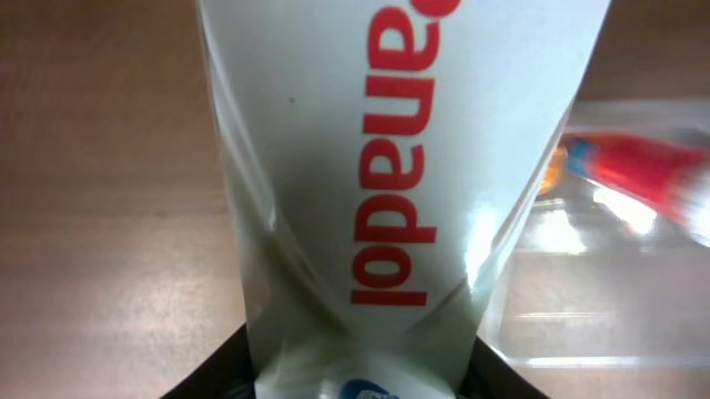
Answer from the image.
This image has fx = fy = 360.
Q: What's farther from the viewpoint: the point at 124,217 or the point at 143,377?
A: the point at 143,377
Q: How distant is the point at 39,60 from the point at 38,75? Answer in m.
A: 0.010 m
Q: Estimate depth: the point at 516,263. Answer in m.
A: 0.280 m
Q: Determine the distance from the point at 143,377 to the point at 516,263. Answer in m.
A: 0.347 m
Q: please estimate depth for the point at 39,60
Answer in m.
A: 0.227 m
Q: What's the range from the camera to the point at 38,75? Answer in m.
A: 0.230 m
